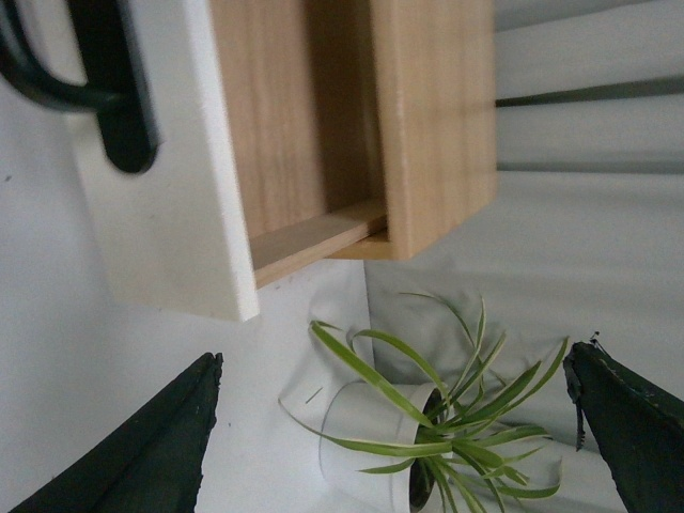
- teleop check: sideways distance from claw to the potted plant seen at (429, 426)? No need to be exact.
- From here, 9 cm right.
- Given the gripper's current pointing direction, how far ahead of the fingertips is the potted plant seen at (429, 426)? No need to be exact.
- The potted plant seen at (429, 426): 25 cm.
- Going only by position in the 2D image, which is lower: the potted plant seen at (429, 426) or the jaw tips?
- The potted plant seen at (429, 426) is lower in the 2D image.
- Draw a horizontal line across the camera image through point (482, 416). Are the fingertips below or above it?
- In the camera image, the fingertips are above point (482, 416).
